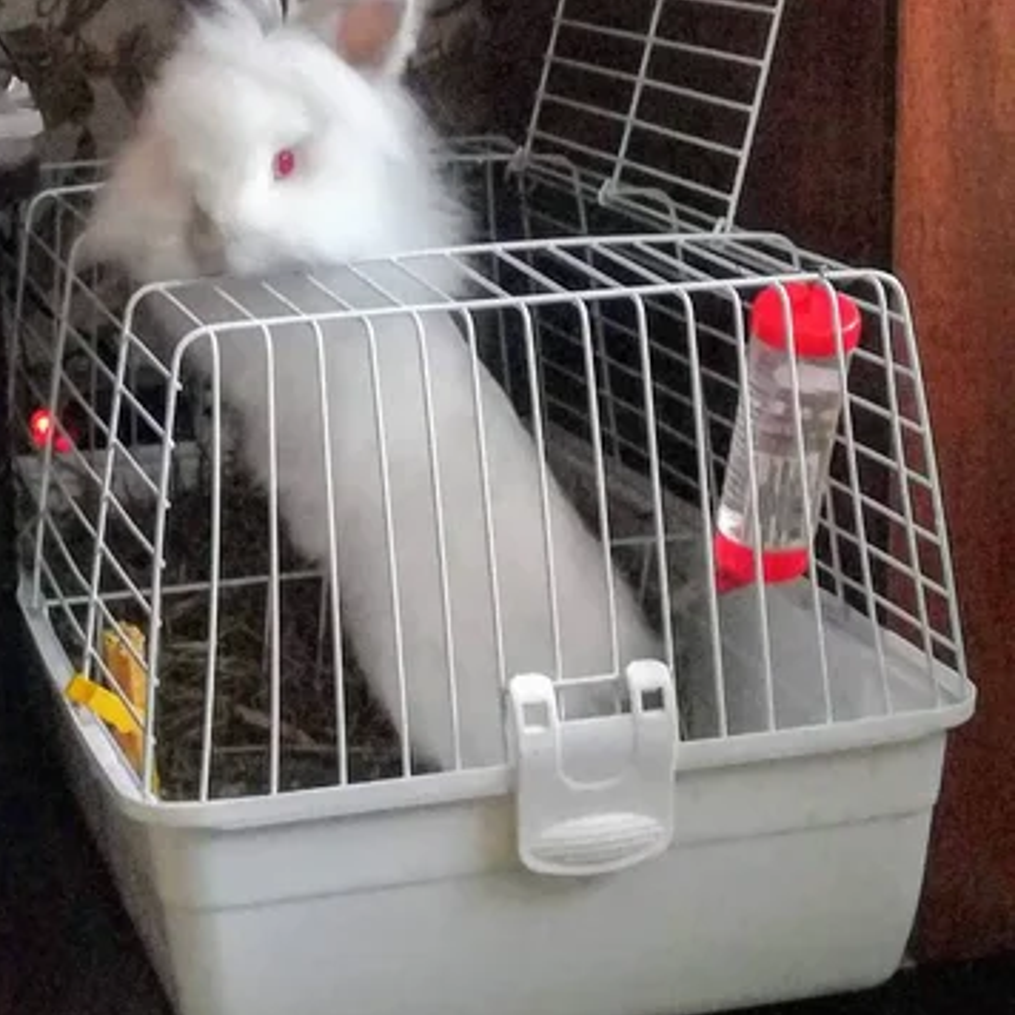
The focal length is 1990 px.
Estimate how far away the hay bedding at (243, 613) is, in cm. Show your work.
Edge pixels: (96, 485), (248, 796)
Physical span ~ 20.3 cm
Span in the image = sqrt((248 - 96)**2 + (796 - 485)**2) = 346 px
Depth = focal length * physical span / span in the image = 1990 * 20.3 / 346 = 116.8 cm
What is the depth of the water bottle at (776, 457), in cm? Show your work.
Edge pixels: (813, 281), (761, 583)
Physical span ~ 15.5 cm
Span in the image = sqrt((813 - 761)**2 + (583 - 281)**2) = 306 px
Depth = focal length * physical span / span in the image = 1990 * 15.5 / 306 = 100.8 cm
